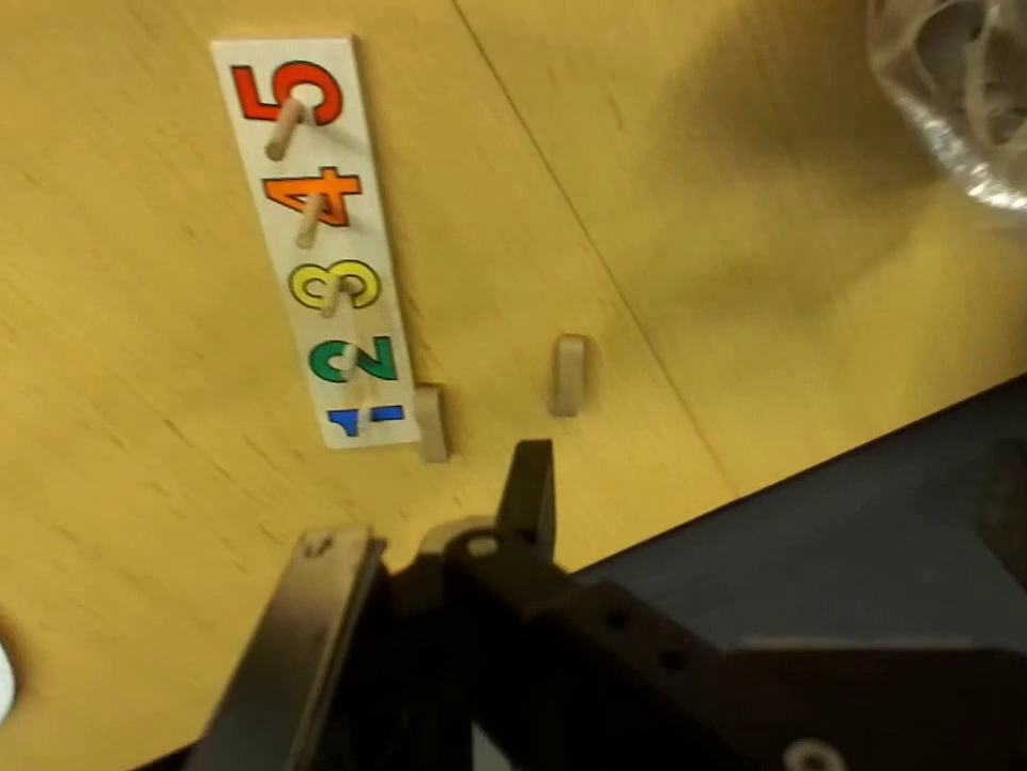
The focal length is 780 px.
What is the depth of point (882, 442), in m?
0.517
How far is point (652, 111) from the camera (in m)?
0.357
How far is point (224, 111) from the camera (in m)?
0.328
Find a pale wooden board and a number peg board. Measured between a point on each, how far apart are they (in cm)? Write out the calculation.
Pale wooden board: at (825, 285), depth: about 43.2 cm
Number peg board: at (316, 189), depth: about 34.3 cm
Difference across the image: about 24.6 cm
Depth difference = 43.2 - 34.3 = 8.9 cm
Straight-line distance = sqrt(difference across the image^2 + depth difference^2) = sqrt(24.6^2 + 8.9^2) = 26.2 cm
